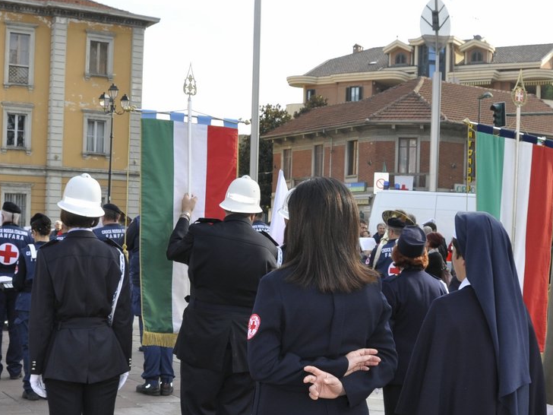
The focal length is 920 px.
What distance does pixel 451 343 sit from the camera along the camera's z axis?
353cm

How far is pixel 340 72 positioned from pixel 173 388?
6018 centimetres

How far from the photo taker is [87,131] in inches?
1645

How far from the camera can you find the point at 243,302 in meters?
5.38

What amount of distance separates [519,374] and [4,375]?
27.7 ft

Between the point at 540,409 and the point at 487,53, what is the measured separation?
6763cm

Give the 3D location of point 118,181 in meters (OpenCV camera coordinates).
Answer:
(-6.93, -1.13, 40.81)

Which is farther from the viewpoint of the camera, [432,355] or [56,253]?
[56,253]

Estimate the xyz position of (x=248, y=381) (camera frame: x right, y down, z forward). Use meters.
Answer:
(-0.16, 1.03, 5.40)

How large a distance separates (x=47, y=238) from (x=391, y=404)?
540cm

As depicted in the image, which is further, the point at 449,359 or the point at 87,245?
the point at 87,245

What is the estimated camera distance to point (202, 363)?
5288mm

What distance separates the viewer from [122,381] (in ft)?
17.0

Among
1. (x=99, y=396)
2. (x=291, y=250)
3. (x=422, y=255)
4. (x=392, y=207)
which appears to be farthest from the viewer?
(x=392, y=207)

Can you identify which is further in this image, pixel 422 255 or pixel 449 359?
pixel 422 255

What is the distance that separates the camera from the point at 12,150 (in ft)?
133

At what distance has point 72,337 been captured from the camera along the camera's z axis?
16.4 ft

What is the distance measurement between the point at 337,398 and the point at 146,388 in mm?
6544

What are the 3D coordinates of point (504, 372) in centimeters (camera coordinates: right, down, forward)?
(87, 63, 346)

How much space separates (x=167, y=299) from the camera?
6.63 m

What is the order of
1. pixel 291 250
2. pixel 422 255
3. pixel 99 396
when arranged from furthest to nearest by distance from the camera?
1. pixel 422 255
2. pixel 99 396
3. pixel 291 250

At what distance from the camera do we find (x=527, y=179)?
284 inches

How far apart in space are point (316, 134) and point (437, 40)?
3145 cm
